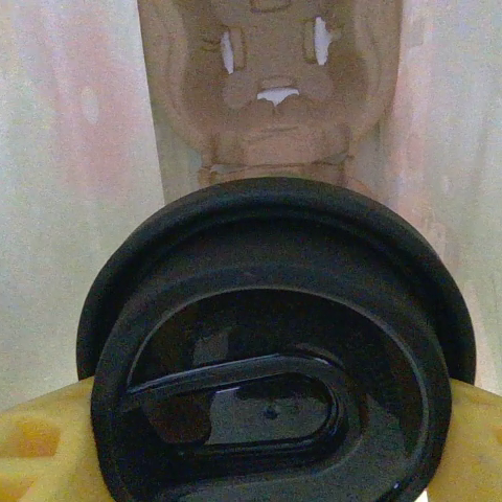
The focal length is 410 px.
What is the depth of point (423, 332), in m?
0.07
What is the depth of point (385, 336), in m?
0.07
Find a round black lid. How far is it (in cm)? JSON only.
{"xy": [273, 356], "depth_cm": 7.6}
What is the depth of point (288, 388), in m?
0.08
